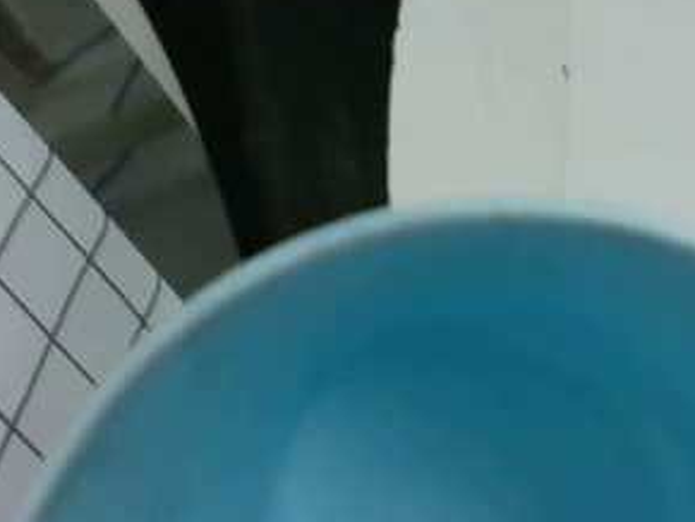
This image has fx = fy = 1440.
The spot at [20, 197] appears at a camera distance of 56.4 centimetres.
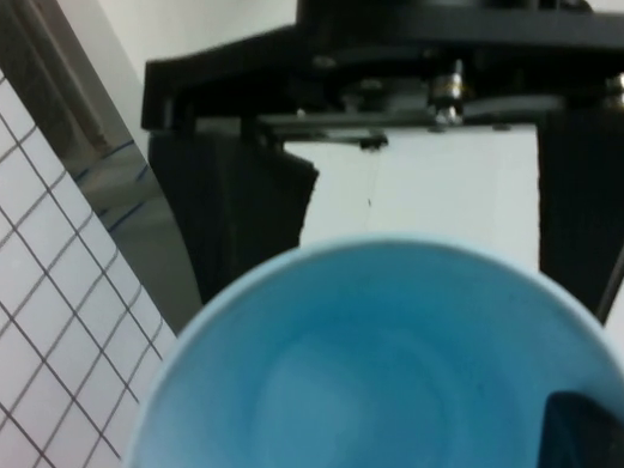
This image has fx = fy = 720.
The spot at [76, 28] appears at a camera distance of 55.6 centimetres.
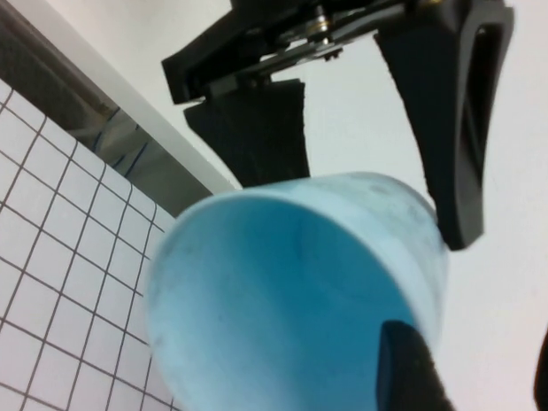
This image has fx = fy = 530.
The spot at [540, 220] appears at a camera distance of 54.3 centimetres.
